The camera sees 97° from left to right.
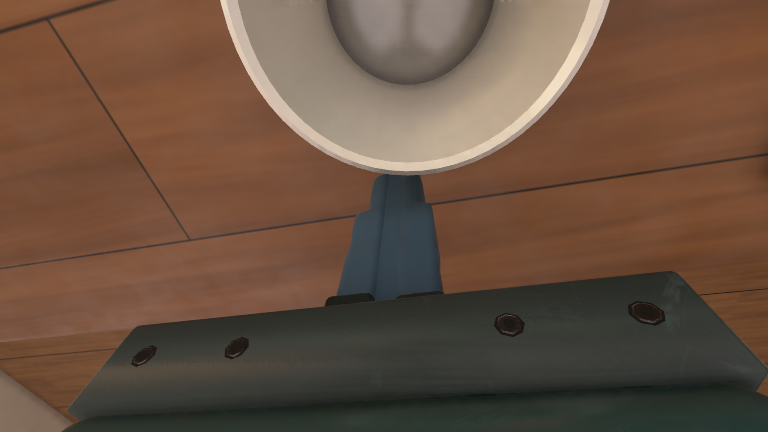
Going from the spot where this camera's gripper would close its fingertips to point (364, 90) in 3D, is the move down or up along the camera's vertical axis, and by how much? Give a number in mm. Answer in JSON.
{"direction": "up", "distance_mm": 42}

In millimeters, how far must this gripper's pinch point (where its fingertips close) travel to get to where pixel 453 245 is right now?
93

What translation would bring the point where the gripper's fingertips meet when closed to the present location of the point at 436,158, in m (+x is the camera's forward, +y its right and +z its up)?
(-0.056, 0.008, 0.005)

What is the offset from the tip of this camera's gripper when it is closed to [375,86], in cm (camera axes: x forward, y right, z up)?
(0.4, -1.1, 4.9)

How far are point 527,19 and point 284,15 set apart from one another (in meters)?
0.076

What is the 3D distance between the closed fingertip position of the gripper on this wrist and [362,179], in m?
0.060

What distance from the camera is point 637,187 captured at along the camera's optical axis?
19.9 cm

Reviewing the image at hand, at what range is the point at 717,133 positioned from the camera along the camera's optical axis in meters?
0.179

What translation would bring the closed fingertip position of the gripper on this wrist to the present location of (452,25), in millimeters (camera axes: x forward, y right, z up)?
(2, 24, 76)

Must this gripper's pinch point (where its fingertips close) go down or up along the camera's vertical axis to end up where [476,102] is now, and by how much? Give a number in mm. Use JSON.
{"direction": "up", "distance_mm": 28}

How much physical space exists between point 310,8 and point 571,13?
0.304ft

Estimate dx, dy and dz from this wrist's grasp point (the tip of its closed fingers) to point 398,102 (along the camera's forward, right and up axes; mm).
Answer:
(-8, -1, 37)

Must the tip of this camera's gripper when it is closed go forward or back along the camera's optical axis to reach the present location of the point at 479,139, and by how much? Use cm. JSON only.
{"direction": "back", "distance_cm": 5.7}

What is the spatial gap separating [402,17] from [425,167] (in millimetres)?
96

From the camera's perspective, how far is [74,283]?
0.902 feet

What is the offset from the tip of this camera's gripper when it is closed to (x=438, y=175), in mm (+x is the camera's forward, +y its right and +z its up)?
(50, 25, 13)

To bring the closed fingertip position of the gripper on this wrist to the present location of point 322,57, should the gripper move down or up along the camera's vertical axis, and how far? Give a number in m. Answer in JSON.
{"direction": "up", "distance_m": 0.050}

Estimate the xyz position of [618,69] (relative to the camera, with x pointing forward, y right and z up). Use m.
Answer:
(0.166, 0.114, 0.071)

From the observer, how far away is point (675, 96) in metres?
0.171

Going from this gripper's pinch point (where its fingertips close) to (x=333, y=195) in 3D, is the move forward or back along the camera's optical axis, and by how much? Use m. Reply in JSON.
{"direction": "forward", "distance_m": 0.062}
